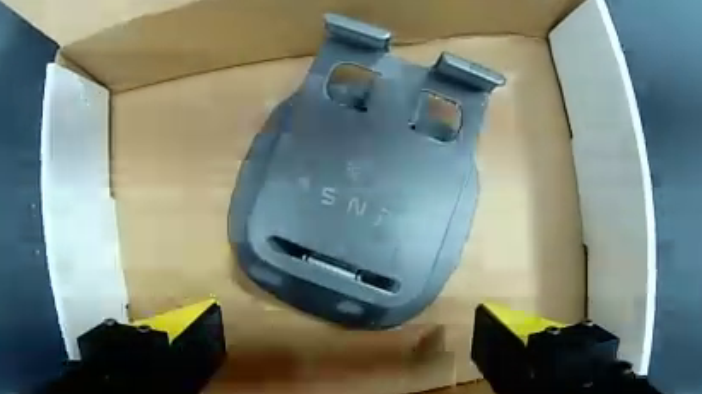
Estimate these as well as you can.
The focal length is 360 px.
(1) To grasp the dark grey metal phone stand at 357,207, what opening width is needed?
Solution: Approx. 3.0 inches
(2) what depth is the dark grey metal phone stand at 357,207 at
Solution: Approx. 4.0 inches
